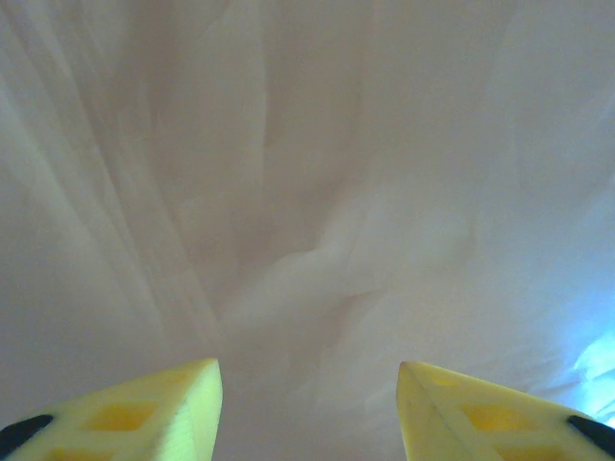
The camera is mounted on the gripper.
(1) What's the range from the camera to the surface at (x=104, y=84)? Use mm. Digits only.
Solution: 91
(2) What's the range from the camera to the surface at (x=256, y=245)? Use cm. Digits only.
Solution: 10.8
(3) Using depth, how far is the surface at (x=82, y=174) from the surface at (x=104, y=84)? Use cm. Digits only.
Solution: 2.6
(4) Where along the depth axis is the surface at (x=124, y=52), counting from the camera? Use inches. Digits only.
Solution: 3.4
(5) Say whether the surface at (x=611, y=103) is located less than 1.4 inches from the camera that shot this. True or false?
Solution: False.
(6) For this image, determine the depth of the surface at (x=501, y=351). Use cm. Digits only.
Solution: 12.1
